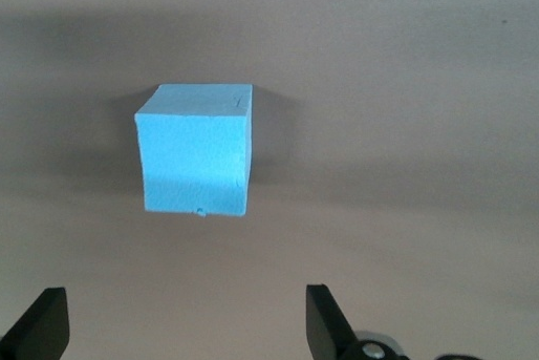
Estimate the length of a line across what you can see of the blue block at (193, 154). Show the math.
Real size ≈ 8.1 cm
Endpoints: (193, 84), (193, 212)
Size in the image = 212 - 84 = 128 px
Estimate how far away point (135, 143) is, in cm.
29.3
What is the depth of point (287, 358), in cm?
35.8
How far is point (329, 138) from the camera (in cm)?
26.9
